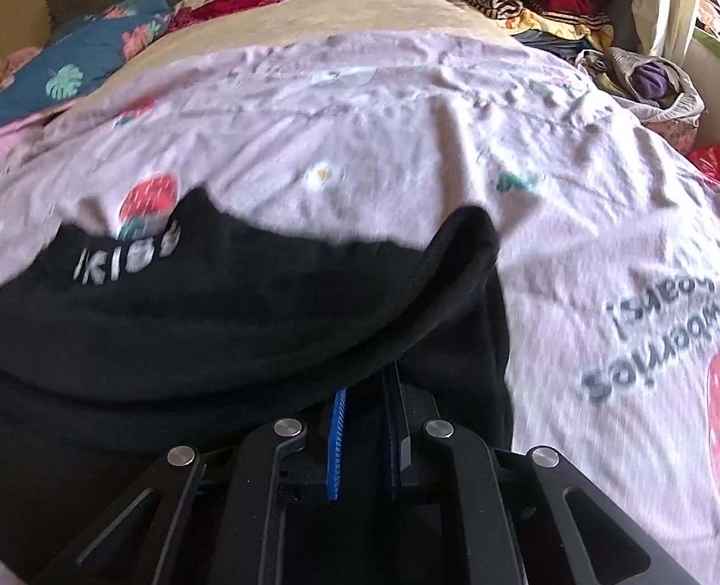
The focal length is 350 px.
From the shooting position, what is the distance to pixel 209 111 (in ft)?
1.043

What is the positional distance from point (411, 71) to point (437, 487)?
404 mm

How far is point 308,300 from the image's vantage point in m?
0.152

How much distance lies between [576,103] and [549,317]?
1.020 feet

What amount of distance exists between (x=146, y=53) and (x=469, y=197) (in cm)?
117.8

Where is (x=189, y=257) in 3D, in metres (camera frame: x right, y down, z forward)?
(-0.096, -0.019, 0.176)

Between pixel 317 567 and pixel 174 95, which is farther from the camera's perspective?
pixel 174 95

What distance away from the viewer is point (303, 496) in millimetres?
65

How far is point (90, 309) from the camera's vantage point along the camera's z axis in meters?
0.155

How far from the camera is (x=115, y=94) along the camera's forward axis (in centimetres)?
33.8

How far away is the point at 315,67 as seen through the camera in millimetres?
366

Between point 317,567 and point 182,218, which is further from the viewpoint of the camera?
point 182,218

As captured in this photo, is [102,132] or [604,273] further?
[102,132]

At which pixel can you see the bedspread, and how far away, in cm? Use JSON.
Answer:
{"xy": [480, 143], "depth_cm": 24.4}

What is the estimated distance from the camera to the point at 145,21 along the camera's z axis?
2.440 ft

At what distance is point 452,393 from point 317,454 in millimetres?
62

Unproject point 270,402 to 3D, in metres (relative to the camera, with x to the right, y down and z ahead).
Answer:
(-0.031, 0.038, 0.112)

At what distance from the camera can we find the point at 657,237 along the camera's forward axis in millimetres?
172
